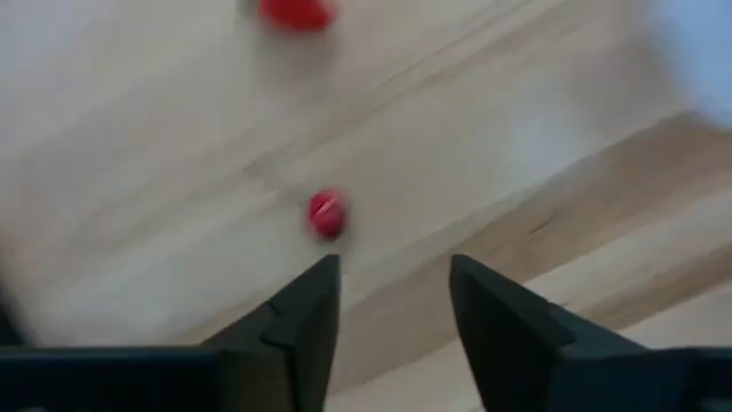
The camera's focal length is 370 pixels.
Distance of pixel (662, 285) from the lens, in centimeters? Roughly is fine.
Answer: Around 19 cm.
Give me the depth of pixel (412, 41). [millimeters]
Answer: Around 177 mm.
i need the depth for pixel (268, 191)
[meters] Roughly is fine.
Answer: Around 0.19 m.
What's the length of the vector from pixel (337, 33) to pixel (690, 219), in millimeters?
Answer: Around 197 mm.
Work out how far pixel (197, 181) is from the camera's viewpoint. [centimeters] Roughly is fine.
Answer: Around 19 cm.
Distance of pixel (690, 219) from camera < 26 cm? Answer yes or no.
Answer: Yes.
